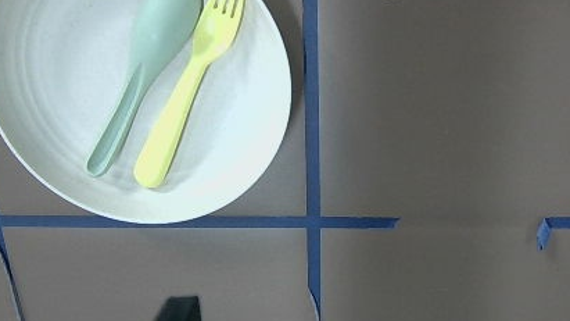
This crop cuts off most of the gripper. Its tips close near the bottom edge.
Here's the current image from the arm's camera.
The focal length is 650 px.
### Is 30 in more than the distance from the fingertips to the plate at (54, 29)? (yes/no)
yes

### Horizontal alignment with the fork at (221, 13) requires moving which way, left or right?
left

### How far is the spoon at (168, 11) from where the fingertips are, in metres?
0.299 m

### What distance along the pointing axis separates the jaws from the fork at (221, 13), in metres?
0.265 m

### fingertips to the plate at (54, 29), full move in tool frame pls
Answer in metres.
0.211 m left / 0.060 m up / 0.279 m forward

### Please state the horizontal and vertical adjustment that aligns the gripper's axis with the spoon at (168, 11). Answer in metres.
0.129 m left / 0.071 m up

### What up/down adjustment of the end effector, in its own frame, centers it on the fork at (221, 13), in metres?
0.071 m up

